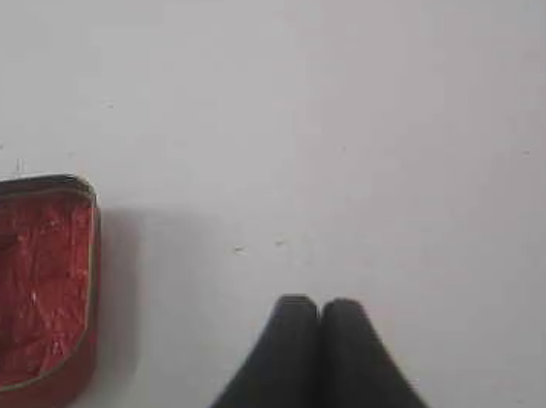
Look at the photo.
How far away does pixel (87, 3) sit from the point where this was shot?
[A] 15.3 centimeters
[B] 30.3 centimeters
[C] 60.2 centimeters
[C] 60.2 centimeters
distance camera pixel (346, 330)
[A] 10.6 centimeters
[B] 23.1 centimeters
[A] 10.6 centimeters
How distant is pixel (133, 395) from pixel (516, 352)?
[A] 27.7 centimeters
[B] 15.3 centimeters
[B] 15.3 centimeters
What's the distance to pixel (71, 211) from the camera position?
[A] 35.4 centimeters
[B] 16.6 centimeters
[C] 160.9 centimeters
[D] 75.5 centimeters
[A] 35.4 centimeters
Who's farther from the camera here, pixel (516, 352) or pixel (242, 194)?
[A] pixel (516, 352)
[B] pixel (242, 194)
[B] pixel (242, 194)
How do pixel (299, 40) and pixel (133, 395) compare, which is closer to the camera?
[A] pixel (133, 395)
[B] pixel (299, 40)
[A] pixel (133, 395)
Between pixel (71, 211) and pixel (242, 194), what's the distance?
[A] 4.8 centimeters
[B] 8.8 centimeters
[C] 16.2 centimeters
[B] 8.8 centimeters
